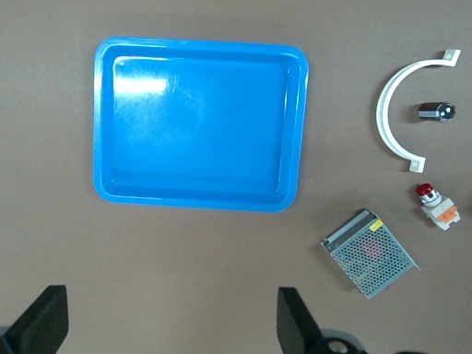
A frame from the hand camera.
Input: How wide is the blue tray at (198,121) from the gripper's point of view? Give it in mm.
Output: 333 mm
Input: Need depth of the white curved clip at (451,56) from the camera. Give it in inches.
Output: 21.6 in
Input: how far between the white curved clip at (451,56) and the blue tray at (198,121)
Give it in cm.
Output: 40.4 cm
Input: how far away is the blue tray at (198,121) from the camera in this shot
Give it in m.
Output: 0.595 m
